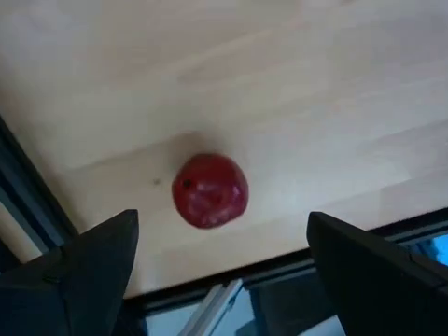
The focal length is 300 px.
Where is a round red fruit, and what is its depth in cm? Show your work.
Position in the image: (210, 190)
Edge pixels: (172, 190), (247, 190)
Apparent span = 247 − 172 = 75 px
True span ≈ 4.7 cm
Depth = focal length × true span ÷ apparent span = 300 × 4.7 ÷ 75 = 18.8 cm
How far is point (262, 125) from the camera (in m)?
0.20
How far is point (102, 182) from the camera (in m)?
0.21
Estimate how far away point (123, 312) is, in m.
0.26
